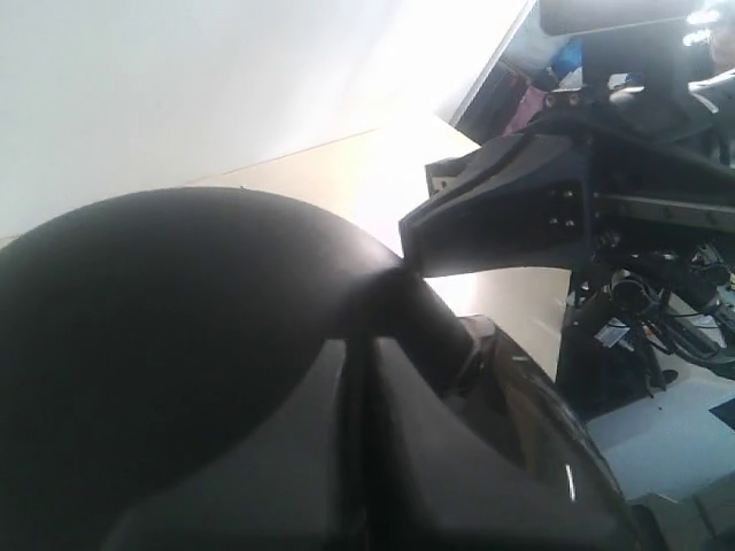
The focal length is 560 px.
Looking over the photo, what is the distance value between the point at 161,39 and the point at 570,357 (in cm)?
99.2

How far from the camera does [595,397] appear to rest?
1310 mm

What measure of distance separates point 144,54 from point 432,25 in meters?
0.94

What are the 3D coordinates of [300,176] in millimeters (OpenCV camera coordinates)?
(-132, -149, 1141)

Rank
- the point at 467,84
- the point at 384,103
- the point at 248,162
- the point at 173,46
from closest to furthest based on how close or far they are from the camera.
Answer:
the point at 173,46 < the point at 248,162 < the point at 384,103 < the point at 467,84

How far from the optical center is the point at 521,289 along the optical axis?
1222mm

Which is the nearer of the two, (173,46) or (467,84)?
(173,46)

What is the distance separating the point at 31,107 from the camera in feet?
1.87

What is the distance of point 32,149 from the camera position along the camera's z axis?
0.61m

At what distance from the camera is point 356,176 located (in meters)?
1.28

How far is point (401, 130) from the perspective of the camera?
1.71m

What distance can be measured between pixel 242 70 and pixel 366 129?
0.72 meters

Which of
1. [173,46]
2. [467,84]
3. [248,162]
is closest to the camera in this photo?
[173,46]

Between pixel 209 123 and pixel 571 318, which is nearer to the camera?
pixel 209 123

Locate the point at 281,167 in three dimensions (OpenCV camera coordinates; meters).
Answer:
(-0.168, -0.167, 1.134)

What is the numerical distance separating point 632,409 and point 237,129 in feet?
3.48

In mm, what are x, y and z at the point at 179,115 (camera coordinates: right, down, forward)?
(-257, -186, 787)

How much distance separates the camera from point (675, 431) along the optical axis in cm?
123.0

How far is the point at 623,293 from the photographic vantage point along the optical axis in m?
1.10

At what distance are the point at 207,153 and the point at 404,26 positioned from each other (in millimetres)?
603

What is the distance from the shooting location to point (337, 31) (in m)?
1.02

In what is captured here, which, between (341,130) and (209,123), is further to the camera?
(341,130)

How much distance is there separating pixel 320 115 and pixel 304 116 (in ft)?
0.23
